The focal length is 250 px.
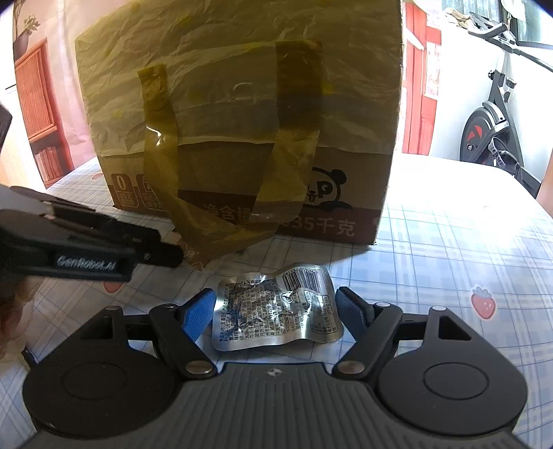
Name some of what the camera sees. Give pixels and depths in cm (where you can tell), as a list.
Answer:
- silver foil snack packet [277,311]: 12.3 cm
- exercise bike [491,117]
- checked cloth [467,259]: 17.4 cm

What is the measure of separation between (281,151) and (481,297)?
18.1cm

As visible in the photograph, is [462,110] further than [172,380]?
Yes

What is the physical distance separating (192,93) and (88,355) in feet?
0.546

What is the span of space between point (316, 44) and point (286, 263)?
14.9cm

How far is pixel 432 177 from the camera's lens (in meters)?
0.298

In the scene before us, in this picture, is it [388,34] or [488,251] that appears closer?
[388,34]

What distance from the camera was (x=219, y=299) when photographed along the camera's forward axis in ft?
0.441

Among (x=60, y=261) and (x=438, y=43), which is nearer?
(x=60, y=261)

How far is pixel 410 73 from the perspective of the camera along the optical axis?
45.8cm

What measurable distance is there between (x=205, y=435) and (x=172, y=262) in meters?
0.146

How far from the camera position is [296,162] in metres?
0.157

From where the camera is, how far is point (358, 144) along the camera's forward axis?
0.490 feet

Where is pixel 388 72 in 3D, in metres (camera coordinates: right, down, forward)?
(0.066, -0.091, 0.118)

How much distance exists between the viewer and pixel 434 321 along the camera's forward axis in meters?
0.073

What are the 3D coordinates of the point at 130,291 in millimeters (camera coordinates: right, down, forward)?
(-110, 48, 173)

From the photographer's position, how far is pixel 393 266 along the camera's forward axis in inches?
7.02

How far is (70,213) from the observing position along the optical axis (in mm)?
151
